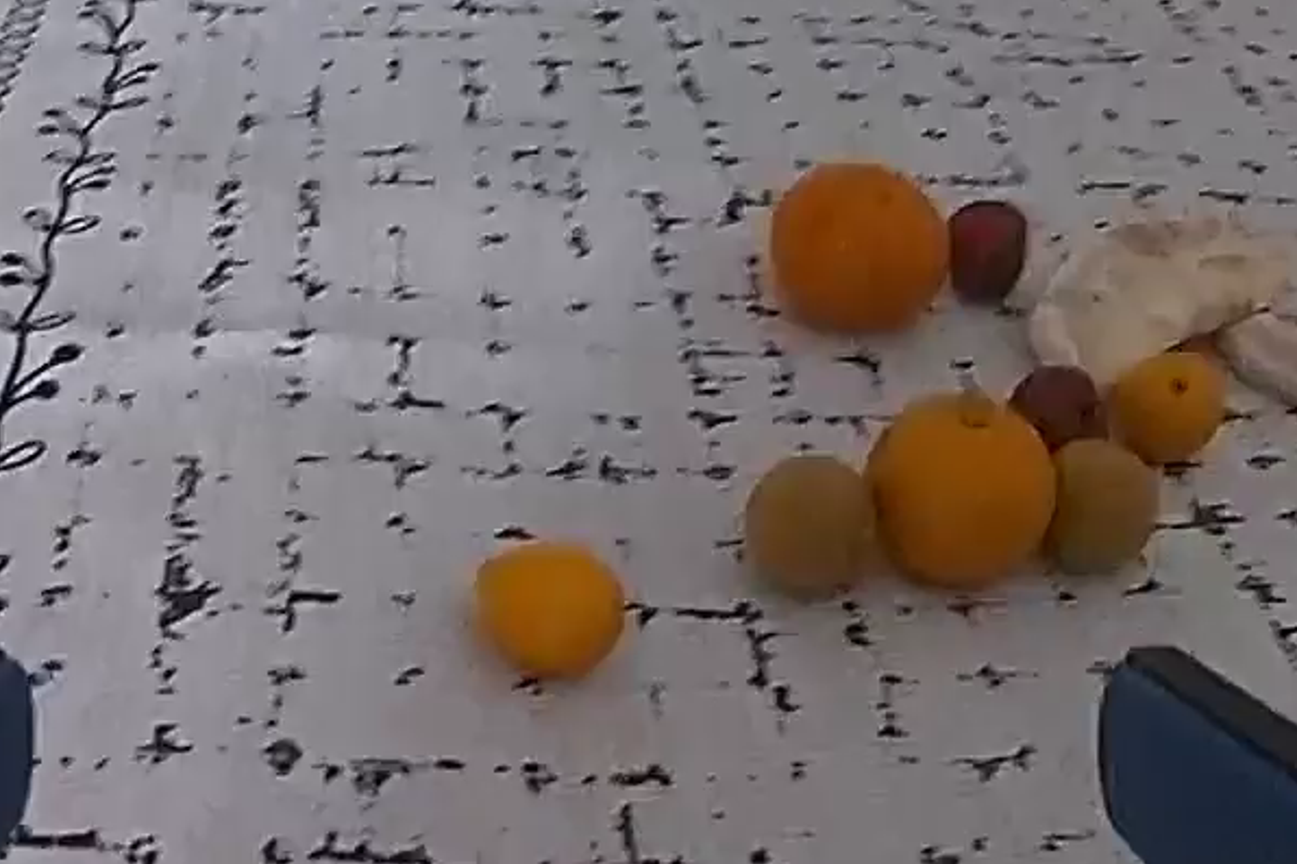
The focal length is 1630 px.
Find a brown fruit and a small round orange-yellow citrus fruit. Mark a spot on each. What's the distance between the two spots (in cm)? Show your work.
Brown fruit: at (1104, 516), depth ~ 31.6 cm
Small round orange-yellow citrus fruit: at (958, 477), depth ~ 30.8 cm
Offset in the image plane ~ 3.5 cm
Depth offset = 31.6 - 30.8 = 0.8 cm
Straight-line distance = sqrt(offset in the image plane**2 + depth offset**2) = sqrt(3.5**2 + 0.8**2) = 3.6 cm
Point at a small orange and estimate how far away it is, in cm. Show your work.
Location: (862, 242)
Edges: (769, 247), (947, 247)
Apparent size = 947 - 769 = 178 px
True size ~ 4.3 cm
Distance from the camera = focal length * true size / apparent size = 1630 * 4.3 / 178 = 39.4 cm
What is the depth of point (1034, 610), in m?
0.313
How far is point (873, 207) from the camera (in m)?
0.377
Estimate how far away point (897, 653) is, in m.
0.301
